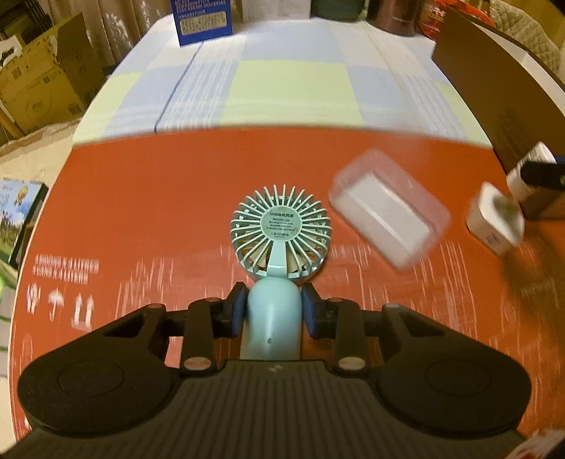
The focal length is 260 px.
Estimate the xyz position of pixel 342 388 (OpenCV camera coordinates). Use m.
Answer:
(0.016, 0.038, 0.051)

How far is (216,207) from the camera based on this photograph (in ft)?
0.67

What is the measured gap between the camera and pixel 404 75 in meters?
0.31

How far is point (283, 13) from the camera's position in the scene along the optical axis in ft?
1.25

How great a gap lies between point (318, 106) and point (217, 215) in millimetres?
163

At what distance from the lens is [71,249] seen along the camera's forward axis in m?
0.19

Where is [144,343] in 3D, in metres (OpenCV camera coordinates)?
(-0.039, 0.036, 0.067)

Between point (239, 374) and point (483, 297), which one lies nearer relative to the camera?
point (239, 374)

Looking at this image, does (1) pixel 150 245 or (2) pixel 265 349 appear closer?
(2) pixel 265 349

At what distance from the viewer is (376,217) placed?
19.8 cm

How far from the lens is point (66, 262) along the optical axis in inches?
7.08

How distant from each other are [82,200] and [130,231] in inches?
3.18

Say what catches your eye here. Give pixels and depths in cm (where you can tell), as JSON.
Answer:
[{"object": "red cardboard sheet", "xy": [170, 198], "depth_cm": 21.0}, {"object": "clear plastic case", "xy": [388, 215]}, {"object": "white plug adapter", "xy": [494, 222], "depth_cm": 16.7}]

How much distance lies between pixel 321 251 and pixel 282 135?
0.442 ft

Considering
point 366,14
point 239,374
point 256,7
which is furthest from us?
point 366,14

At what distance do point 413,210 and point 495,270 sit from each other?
0.339 feet

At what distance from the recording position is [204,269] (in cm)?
18.1

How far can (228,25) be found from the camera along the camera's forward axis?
1.103ft
